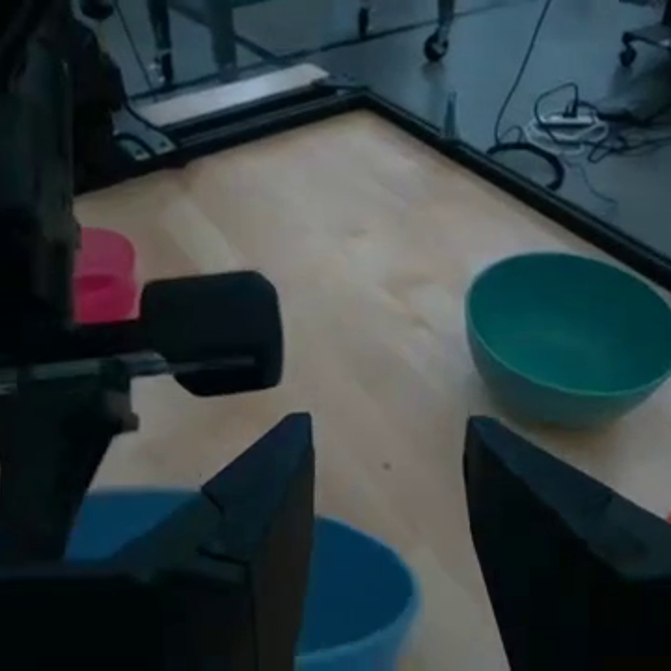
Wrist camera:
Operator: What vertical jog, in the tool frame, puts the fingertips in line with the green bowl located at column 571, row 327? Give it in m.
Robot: 0.11 meters down.
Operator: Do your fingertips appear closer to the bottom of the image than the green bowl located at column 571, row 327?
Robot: Yes.
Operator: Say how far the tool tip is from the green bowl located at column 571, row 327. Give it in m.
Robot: 0.43 meters.
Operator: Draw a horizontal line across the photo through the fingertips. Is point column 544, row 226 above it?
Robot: Yes.
